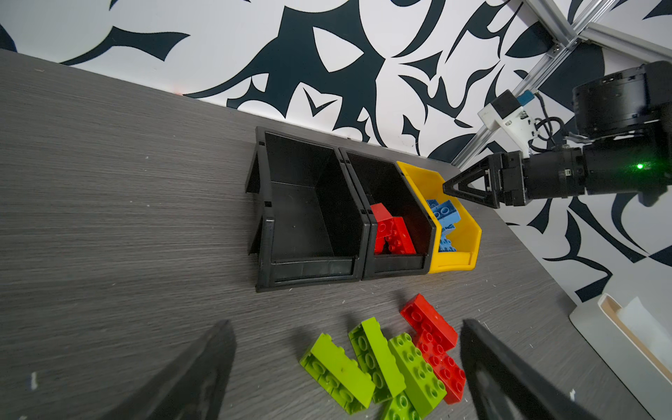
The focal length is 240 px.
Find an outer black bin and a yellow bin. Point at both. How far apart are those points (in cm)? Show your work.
Outer black bin: at (309, 241), depth: about 32.0 cm
Yellow bin: at (425, 181), depth: about 47.7 cm
Offset in the image plane: about 23.0 cm
Depth offset = 47.7 - 32.0 = 15.7 cm
Straight-line distance = sqrt(offset in the image plane^2 + depth offset^2) = sqrt(23.0^2 + 15.7^2) = 27.8 cm
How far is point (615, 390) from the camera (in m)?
0.41
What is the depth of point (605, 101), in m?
0.25
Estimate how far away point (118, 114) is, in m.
0.32
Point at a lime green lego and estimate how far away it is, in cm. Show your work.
Location: (332, 369)
Edges: (325, 389), (355, 360)
Apparent span = sqrt((355 - 325)^2 + (389 - 360)^2) = 42 px
Real span: about 3.9 cm
Depth = focal length * real span / apparent span = 240 * 3.9 / 42 = 22.3 cm
